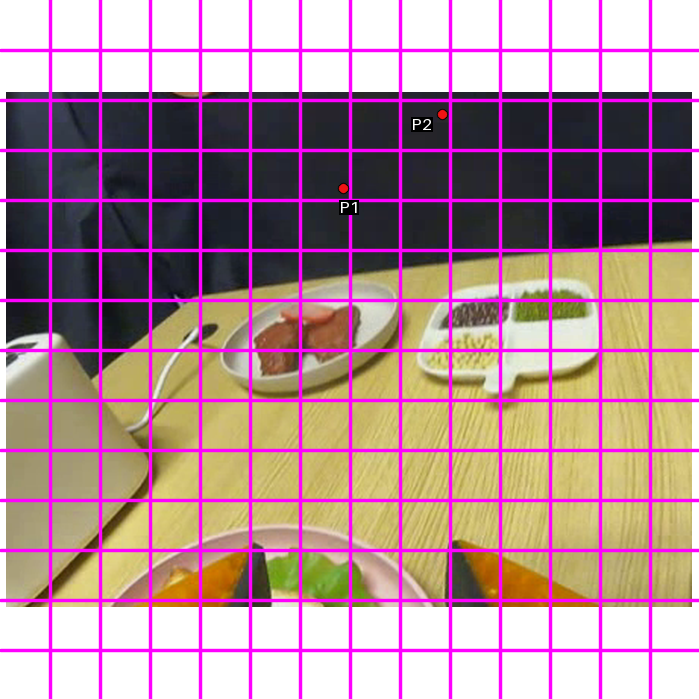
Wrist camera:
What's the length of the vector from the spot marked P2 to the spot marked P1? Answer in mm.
235
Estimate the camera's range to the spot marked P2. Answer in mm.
619
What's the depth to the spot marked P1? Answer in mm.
794
